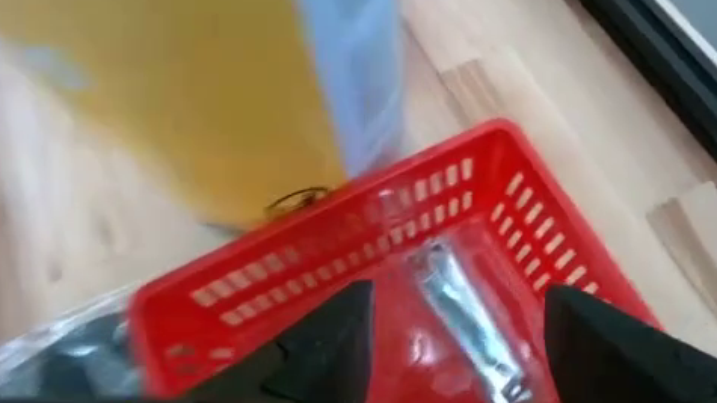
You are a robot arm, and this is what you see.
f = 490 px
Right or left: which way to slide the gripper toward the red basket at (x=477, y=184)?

Should be right.

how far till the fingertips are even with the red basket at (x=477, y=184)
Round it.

10 cm forward.

